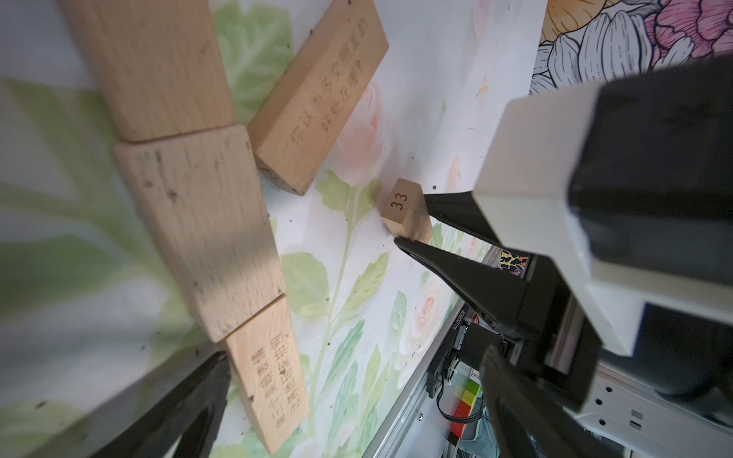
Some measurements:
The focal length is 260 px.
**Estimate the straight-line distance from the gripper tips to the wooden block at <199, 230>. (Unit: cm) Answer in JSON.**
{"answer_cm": 7.0}

